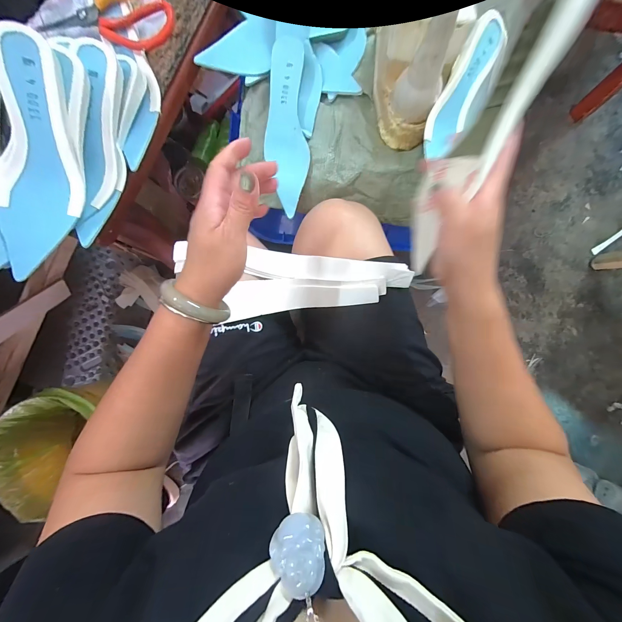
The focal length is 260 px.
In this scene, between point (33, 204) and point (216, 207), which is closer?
point (216, 207)

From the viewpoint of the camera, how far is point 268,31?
435 millimetres

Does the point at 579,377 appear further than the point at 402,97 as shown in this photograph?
Yes

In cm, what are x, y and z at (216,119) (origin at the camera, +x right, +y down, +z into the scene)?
(-26.5, -53.8, 73.7)

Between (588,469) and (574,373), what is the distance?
0.285 m

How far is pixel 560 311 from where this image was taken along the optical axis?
858 millimetres

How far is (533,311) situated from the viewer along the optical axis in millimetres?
848

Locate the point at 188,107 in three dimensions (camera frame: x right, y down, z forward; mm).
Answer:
(-323, -535, 691)

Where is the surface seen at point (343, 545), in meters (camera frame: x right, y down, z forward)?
(0.019, 0.138, 0.155)

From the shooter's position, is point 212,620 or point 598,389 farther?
point 598,389

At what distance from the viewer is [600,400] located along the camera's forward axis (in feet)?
2.818

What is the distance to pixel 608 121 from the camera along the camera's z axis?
86.5 cm

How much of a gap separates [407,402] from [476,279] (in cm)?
18.7

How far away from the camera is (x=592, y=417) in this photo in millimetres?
849

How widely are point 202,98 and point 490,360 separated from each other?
0.888 m

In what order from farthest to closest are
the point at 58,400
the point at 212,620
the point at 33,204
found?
the point at 58,400
the point at 33,204
the point at 212,620

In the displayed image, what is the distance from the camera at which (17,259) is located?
11.72 inches

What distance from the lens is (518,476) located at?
9.62 inches

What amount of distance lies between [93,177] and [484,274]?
0.473 meters

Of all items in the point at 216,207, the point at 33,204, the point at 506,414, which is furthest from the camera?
the point at 33,204

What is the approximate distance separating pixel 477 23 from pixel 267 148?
0.329 meters

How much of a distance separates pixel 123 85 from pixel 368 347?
0.486m

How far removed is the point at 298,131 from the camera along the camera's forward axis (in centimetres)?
44.0
